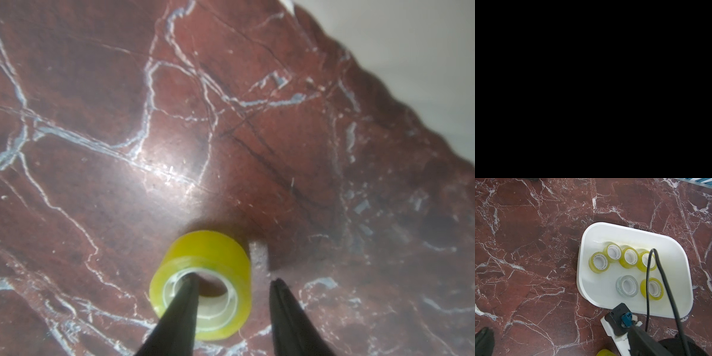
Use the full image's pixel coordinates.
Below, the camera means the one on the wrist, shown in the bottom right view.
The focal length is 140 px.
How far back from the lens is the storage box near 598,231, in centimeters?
33.1 cm
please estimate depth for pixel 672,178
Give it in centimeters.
53.1 cm
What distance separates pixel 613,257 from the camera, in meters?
0.362 m
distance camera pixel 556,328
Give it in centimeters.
29.8 cm
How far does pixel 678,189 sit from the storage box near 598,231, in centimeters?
36.9 cm
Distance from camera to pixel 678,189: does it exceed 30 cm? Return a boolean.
true
